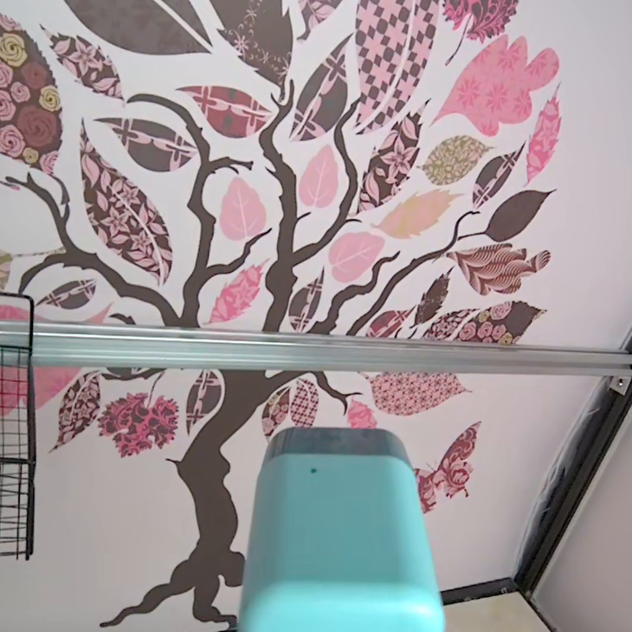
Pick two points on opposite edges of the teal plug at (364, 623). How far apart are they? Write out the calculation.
True size ≈ 2.6 cm
Endpoints: (240, 623), (443, 623)
Size in the image = 443 - 240 = 203 px
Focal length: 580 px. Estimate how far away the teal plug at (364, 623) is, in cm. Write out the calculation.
Depth = focal length · true size / size in the image = 580 · 2.6 / 203 = 7.4 cm
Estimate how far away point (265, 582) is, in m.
0.08
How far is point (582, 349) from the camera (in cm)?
86.6
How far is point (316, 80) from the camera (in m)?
0.53
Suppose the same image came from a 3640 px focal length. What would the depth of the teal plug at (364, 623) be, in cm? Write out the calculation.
Depth = focal length · true size / size in the image = 3640 · 2.6 / 203 = 46.6 cm
